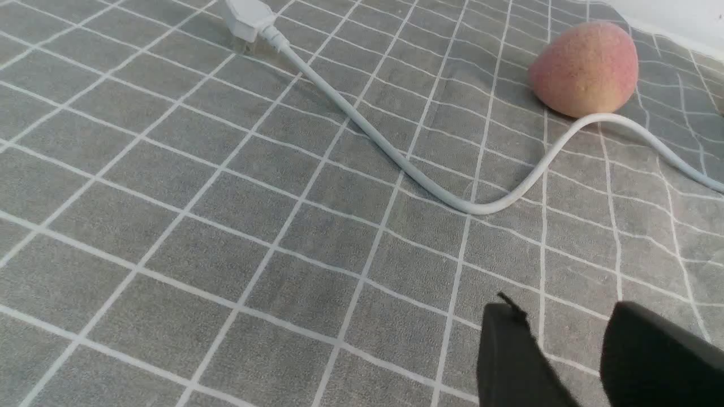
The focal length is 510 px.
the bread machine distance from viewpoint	Bread machine not found
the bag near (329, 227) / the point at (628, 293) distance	Not visible
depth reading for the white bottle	White bottle not found
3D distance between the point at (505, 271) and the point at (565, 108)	18.6cm
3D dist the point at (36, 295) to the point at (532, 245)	24.6cm
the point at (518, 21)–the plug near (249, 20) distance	36.0cm
